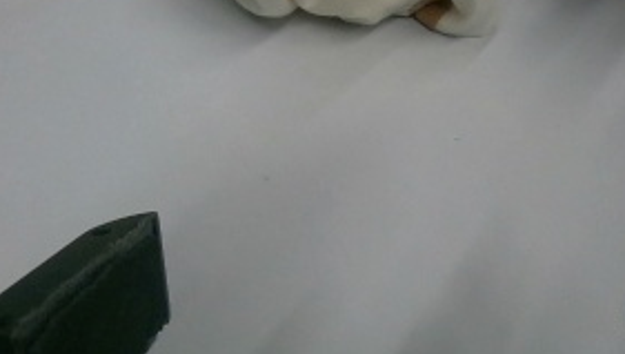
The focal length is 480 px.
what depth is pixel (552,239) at 159mm
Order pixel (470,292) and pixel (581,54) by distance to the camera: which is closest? Pixel (470,292)
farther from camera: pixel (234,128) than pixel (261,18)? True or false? False
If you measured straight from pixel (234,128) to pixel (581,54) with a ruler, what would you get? 169mm
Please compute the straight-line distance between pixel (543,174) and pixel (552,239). 29mm
